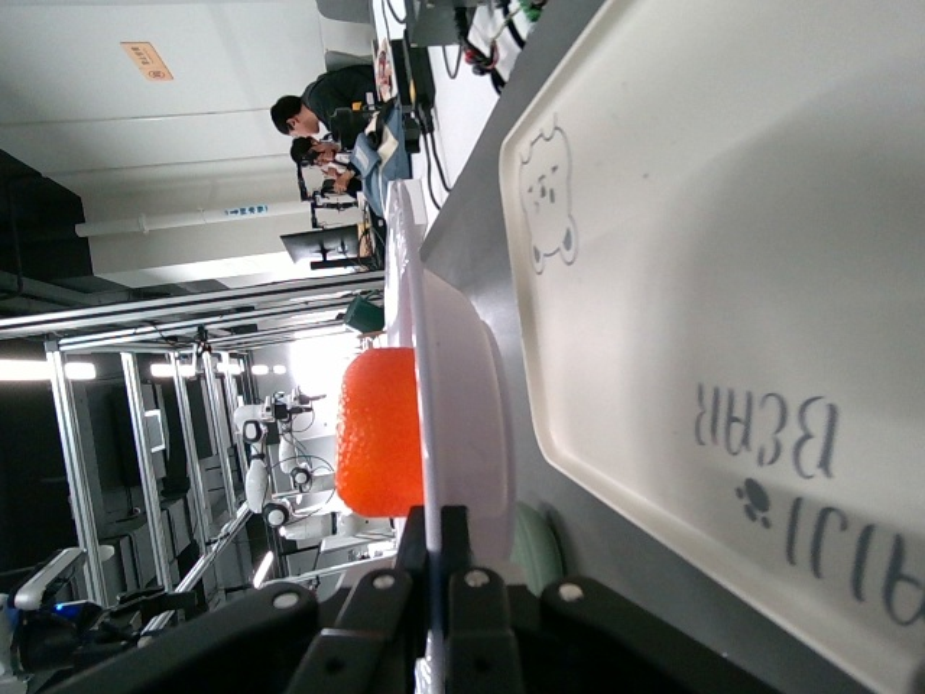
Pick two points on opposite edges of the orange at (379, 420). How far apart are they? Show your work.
Real span: about 6.3 cm
Opposite edges: (379, 347), (379, 516)
Apparent span = 516 - 347 = 169 px
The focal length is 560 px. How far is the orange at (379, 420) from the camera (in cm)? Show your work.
Depth = focal length * real span / apparent span = 560 * 6.3 / 169 = 20.9 cm
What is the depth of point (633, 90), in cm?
26.4
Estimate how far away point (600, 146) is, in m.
0.31
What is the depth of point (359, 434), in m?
0.20
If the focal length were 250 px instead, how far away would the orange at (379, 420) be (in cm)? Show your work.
Depth = focal length * real span / apparent span = 250 * 6.3 / 169 = 9.3 cm
